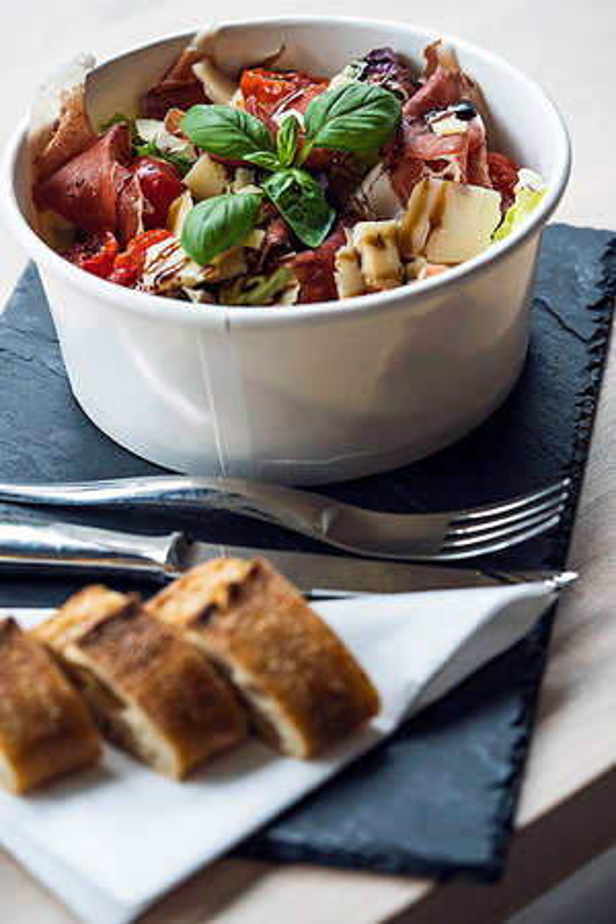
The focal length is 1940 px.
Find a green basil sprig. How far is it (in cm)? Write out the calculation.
Location: (282, 161)
Opposite edges: (183, 228), (393, 95)
Apparent size = sqrt((393 - 183)^2 + (228 - 95)^2) = 249 px
Real size ≈ 6.9 cm
Depth = focal length * real size / apparent size = 1940 * 6.9 / 249 = 53.8 cm
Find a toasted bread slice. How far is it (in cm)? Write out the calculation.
Location: (272, 651)
Opposite edges: (189, 571), (350, 732)
Apparent size = sqrt((350 - 189)^2 + (732 - 571)^2) = 228 px
Real size ≈ 5.3 cm
Depth = focal length * real size / apparent size = 1940 * 5.3 / 228 = 45.1 cm
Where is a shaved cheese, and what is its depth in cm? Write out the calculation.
Location: (189, 272)
Opposite edges: (144, 272), (257, 249)
Apparent size = sqrt((257 - 144)^2 + (272 - 249)^2) = 115 px
Real size ≈ 3.2 cm
Depth = focal length * real size / apparent size = 1940 * 3.2 / 115 = 54.0 cm
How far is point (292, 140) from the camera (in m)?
0.547
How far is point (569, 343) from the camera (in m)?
0.594
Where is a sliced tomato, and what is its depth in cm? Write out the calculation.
Location: (278, 85)
Opposite edges: (241, 87), (327, 81)
Apparent size = sqrt((327 - 241)^2 + (87 - 81)^2) = 86 px
Real size ≈ 2.7 cm
Depth = focal length * real size / apparent size = 1940 * 2.7 / 86 = 60.9 cm
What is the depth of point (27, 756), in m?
0.449
